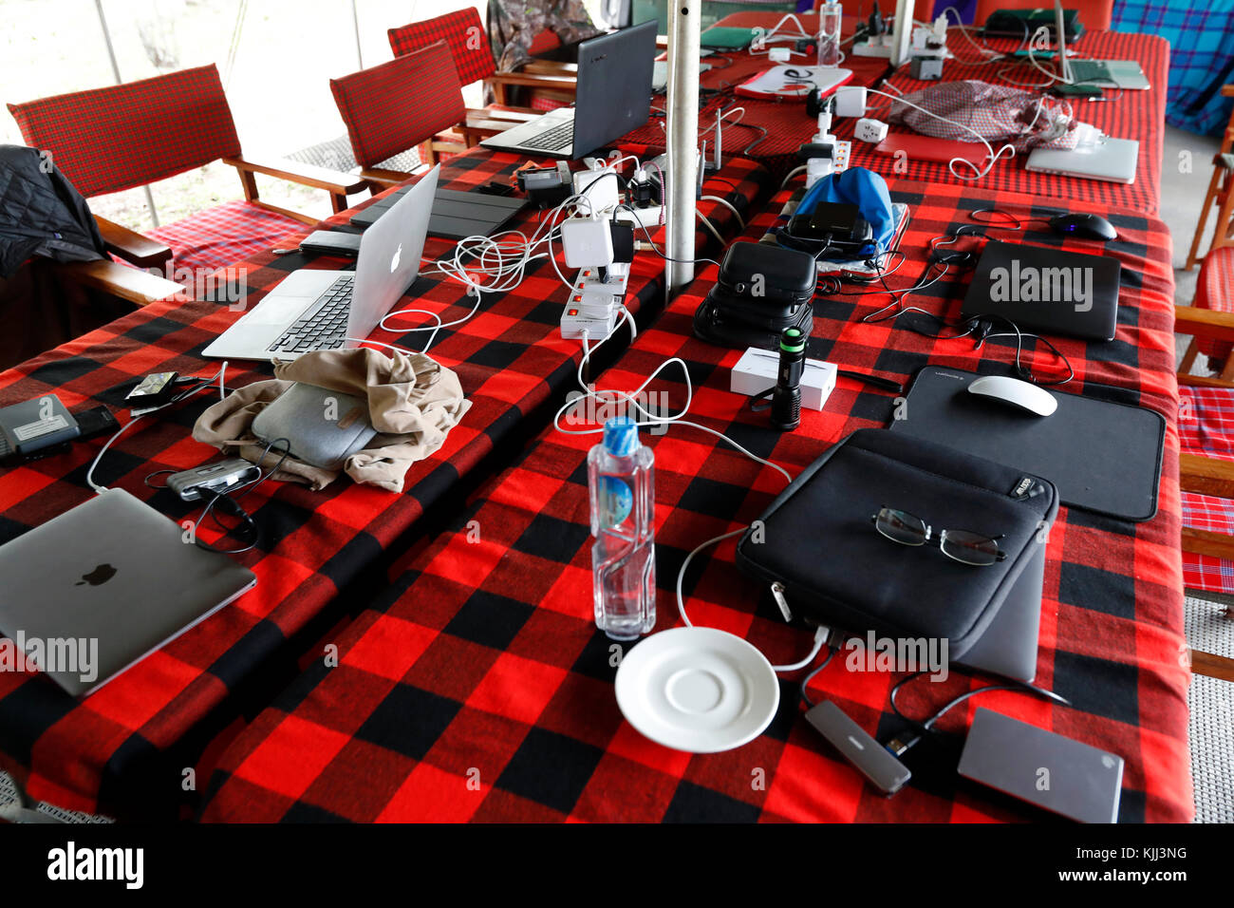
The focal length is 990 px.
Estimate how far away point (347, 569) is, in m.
1.000
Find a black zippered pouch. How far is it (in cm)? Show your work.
Pixel: (883, 567)
Edges: (737, 547), (1048, 530)
Size in the image = √((1048 − 737)² + (547 − 530)²) = 311 px
True size ≈ 29.3 cm
Depth = focal length × true size / size in the image = 990 × 29.3 / 311 = 93.3 cm
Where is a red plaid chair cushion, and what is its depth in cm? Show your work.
Pixel: (132, 130)
Edges: (26, 142), (231, 118)
Size in the image = √((231 − 26)² + (142 − 118)²) = 206 px
True size ≈ 42.1 cm
Depth = focal length × true size / size in the image = 990 × 42.1 / 206 = 202.3 cm
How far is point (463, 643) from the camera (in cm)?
91.7
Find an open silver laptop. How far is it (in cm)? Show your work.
Pixel: (336, 292)
Edges: (220, 358), (439, 168)
Size in the image = √((439 − 220)² + (358 − 168)²) = 290 px
True size ≈ 39.1 cm
Depth = focal length × true size / size in the image = 990 × 39.1 / 290 = 133.5 cm
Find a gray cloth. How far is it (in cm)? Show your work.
Pixel: (363, 377)
Edges: (193, 428), (469, 402)
Size in the image = √((469 − 193)² + (428 − 402)²) = 277 px
True size ≈ 31.3 cm
Depth = focal length × true size / size in the image = 990 × 31.3 / 277 = 111.9 cm
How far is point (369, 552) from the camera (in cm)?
102.0
